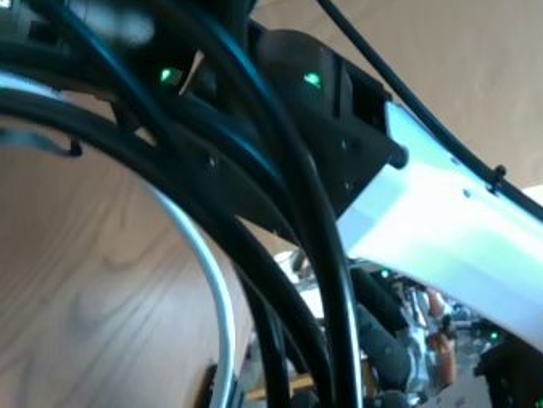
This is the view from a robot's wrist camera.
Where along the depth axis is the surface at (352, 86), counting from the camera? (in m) 0.220 metres
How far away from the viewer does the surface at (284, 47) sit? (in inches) 8.5 inches
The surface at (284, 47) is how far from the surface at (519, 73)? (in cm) 68.3 centimetres
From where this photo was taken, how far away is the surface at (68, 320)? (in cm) 46.9 centimetres
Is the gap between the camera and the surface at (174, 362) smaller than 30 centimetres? no
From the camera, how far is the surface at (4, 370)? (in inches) 15.7 inches
